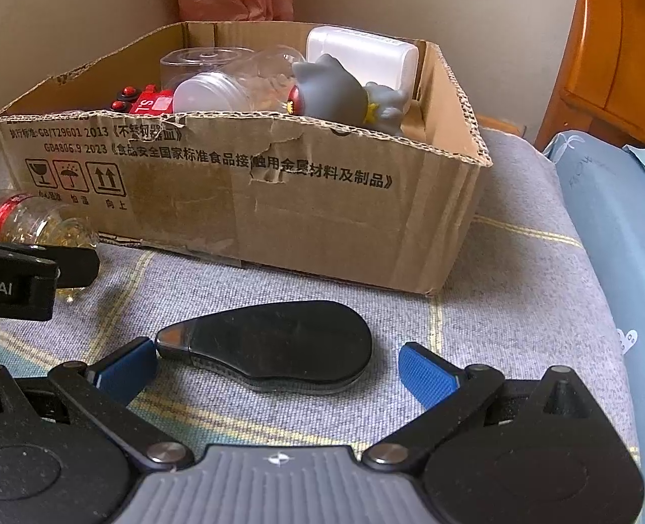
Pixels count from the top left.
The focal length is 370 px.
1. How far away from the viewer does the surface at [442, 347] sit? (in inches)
6.4 in
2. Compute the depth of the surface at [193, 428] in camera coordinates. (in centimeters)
12.5 cm
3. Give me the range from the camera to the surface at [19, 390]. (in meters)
0.060 m
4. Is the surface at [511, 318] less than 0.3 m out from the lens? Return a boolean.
true
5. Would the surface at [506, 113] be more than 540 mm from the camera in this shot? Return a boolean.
true
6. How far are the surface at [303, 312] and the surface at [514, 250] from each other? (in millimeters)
150 mm
